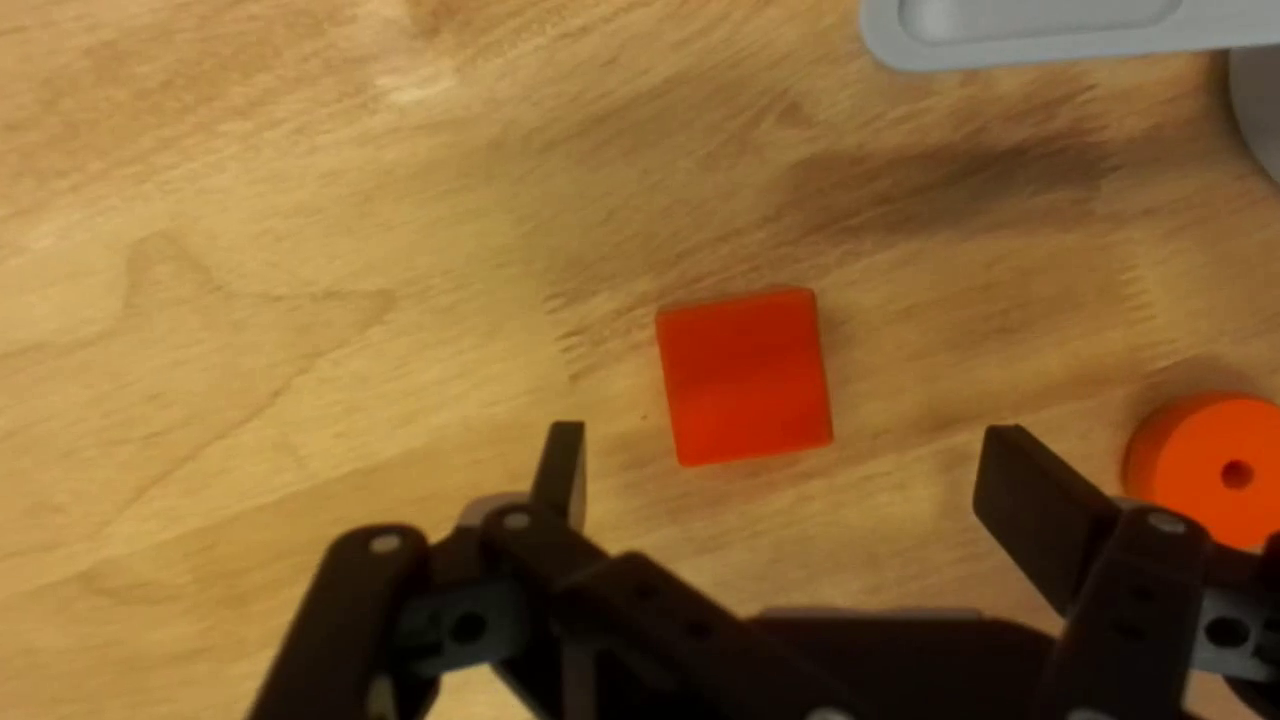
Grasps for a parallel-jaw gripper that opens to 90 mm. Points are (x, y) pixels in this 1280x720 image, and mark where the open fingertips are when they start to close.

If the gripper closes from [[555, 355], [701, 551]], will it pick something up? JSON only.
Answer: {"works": false, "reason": "slips"}

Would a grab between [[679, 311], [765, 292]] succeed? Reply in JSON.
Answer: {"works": false, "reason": "too_narrow"}

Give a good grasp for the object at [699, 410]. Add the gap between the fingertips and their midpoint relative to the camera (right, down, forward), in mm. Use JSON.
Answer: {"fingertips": [[617, 384], [853, 347]], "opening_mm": 55, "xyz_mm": [21, 1, 170]}

